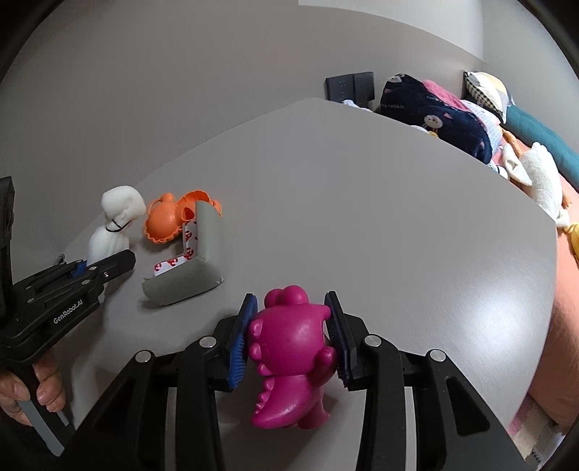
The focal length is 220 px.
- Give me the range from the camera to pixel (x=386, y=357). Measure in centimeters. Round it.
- Estimated at 7 centimeters.
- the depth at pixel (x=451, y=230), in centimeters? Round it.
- Its depth is about 15 centimeters.
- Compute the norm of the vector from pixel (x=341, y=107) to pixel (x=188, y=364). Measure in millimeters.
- Roughly 413 millimeters in a straight line.
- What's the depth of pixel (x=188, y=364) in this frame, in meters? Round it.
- About 0.06 meters.
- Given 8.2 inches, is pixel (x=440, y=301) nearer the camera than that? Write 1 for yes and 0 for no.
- 1
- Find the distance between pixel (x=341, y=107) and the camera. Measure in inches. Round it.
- Roughly 13 inches from the viewpoint.
